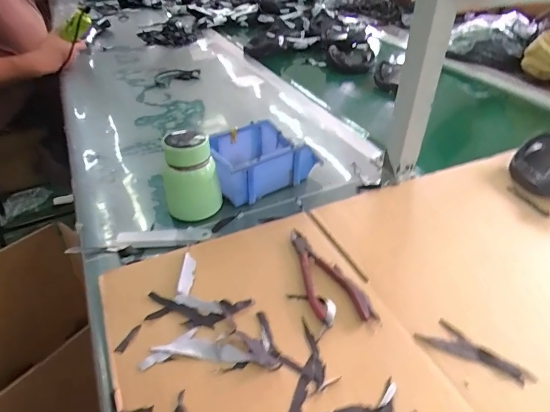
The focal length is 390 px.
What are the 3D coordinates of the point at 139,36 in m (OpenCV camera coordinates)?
(-0.477, -0.599, 1.379)

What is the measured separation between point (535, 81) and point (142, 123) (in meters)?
1.049

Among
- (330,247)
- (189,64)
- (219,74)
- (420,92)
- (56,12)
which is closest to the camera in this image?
(330,247)

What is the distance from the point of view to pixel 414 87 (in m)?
0.574

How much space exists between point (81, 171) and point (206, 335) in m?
0.452

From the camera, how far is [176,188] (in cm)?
57.7

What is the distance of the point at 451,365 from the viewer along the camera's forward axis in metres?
0.396

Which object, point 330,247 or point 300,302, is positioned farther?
point 330,247

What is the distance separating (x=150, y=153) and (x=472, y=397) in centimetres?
63.4

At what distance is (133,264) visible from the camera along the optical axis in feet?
1.660

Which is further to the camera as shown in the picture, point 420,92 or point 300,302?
point 420,92

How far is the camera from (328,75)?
118.1 centimetres

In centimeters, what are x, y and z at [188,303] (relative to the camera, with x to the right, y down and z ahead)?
(-9.9, 11.1, 44.6)

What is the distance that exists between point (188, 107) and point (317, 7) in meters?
0.830

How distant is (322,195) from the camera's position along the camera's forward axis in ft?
2.108

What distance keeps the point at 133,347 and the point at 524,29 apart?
1.311 meters

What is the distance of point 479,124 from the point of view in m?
1.884

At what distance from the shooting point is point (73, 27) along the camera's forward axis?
99.8 cm

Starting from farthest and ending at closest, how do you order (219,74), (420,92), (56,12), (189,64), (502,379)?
1. (56,12)
2. (189,64)
3. (219,74)
4. (420,92)
5. (502,379)

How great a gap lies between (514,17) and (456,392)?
4.148ft

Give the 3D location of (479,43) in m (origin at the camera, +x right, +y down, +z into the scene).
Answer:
(0.595, -0.473, 1.128)

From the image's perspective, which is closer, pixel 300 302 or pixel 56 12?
pixel 300 302

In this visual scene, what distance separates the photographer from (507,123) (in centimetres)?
179.0
